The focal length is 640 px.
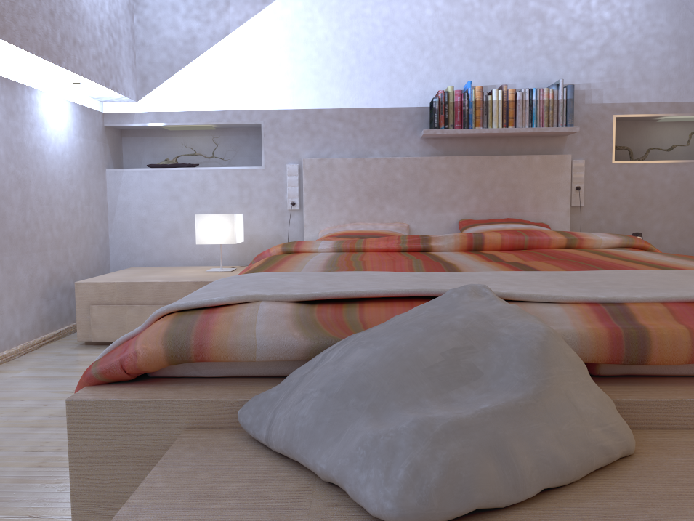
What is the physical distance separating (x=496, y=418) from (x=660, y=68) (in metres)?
3.83

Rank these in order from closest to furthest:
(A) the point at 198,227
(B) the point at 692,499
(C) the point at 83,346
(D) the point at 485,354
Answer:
1. (B) the point at 692,499
2. (D) the point at 485,354
3. (C) the point at 83,346
4. (A) the point at 198,227

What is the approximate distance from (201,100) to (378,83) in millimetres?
1123

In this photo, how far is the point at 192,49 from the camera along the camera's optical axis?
4059 mm

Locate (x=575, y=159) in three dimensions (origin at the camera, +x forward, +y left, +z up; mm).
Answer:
(4049, -1430, 631)

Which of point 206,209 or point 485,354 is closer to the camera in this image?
point 485,354

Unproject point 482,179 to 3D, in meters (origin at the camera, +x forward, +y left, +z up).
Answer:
(3.98, -0.84, 0.50)

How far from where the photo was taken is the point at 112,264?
4.19 metres

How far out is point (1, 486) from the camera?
1.61m

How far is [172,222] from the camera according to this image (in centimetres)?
415

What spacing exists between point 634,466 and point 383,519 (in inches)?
16.7

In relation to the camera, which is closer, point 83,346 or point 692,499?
point 692,499

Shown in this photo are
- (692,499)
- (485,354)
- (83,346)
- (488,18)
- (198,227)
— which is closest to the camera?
(692,499)

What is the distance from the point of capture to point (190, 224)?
4154 millimetres

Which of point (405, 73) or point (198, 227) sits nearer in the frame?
point (198, 227)

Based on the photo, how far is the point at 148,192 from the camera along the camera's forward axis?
4144 mm

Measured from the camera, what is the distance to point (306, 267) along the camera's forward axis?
218 cm

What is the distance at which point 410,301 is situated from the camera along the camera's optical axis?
135 centimetres

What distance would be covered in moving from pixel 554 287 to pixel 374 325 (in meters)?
0.47

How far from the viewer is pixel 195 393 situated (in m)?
1.17

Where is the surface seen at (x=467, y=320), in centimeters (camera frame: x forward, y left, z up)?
(107, -20, -10)

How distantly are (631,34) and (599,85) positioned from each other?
13.9 inches

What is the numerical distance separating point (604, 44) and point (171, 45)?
2.70 meters
